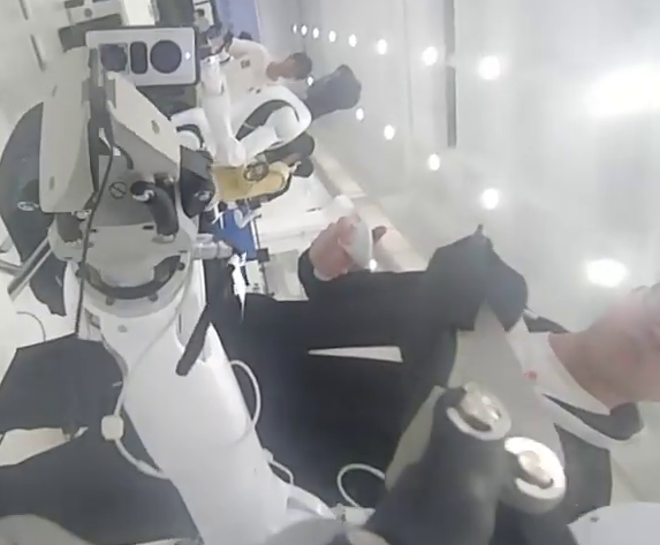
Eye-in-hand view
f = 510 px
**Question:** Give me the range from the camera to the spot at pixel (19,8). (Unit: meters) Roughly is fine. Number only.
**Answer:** 2.1

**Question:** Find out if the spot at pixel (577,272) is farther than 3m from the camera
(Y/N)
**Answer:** Y

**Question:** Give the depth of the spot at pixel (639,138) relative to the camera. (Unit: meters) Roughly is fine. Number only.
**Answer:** 5.9

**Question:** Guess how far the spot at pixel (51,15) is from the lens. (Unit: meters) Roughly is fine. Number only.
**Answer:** 2.6

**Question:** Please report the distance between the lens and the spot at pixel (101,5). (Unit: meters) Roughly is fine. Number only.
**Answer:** 1.8

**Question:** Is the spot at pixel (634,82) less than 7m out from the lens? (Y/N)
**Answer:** Y

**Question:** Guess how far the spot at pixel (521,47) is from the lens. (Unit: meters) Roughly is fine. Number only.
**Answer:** 6.5

